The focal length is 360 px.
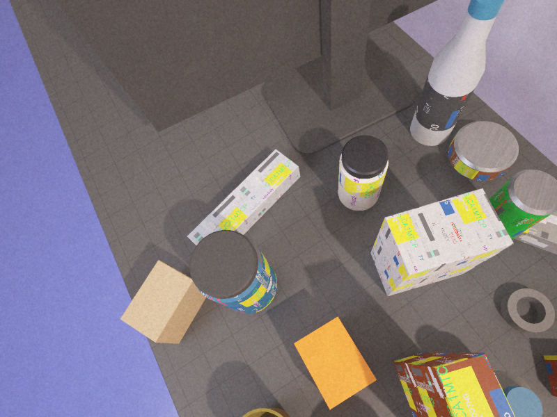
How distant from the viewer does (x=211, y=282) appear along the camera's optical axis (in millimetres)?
369

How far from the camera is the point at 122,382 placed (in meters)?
1.386

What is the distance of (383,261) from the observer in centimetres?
43.5

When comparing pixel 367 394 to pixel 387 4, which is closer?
pixel 367 394

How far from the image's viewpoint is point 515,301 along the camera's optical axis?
17.20 inches

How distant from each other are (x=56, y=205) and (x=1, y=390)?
813 millimetres

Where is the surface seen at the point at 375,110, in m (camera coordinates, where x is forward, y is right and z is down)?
(0.577, 0.158, -0.160)

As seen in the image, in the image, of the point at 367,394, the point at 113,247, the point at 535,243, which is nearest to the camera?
the point at 367,394

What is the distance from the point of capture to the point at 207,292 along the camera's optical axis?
36.6 cm

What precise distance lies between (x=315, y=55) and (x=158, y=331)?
422mm

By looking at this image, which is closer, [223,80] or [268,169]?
[223,80]

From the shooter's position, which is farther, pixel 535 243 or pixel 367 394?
pixel 535 243

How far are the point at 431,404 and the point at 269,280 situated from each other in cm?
20.9

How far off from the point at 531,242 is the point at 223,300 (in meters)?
0.406

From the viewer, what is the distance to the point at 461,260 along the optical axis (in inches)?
13.86

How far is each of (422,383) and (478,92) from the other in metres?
0.808

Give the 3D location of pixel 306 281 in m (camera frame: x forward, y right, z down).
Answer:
(0.499, 0.040, 0.103)

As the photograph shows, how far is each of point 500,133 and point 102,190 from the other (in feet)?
2.058

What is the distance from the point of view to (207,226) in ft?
1.680

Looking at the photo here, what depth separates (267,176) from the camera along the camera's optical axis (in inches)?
20.84

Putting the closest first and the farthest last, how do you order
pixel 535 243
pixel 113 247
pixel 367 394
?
pixel 367 394
pixel 535 243
pixel 113 247

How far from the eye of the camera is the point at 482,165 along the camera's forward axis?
491mm

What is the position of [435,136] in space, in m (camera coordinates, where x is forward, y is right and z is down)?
(0.528, 0.233, -0.107)
